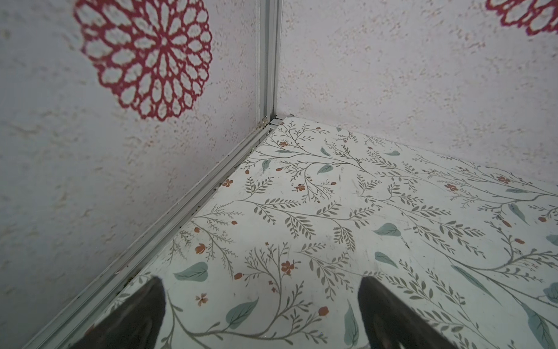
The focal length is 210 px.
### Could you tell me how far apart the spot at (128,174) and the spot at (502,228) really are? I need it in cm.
My estimate is 44.3 centimetres.

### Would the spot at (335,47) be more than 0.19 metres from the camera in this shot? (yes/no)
Yes.

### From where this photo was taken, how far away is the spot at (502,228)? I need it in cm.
Looks like 25.4 centimetres.

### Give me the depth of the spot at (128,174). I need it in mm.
Estimated at 234 millimetres.

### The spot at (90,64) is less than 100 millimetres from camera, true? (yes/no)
No.

